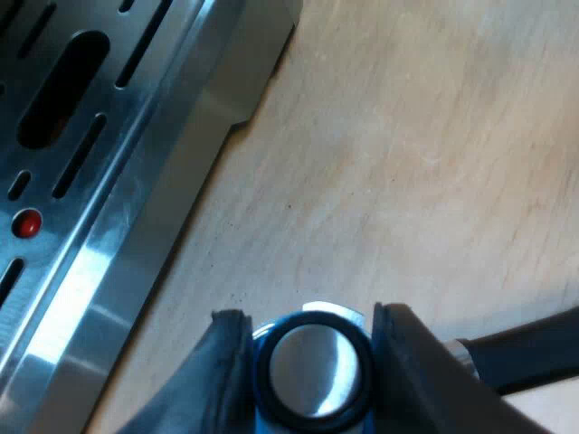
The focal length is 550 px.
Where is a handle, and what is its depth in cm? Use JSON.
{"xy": [529, 350], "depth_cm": 18.6}
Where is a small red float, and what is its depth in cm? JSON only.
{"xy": [27, 223], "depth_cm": 19.0}
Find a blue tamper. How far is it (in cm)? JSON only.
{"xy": [311, 379], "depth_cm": 10.5}
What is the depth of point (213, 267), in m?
0.238
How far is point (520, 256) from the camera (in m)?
0.227
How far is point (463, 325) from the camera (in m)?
0.219
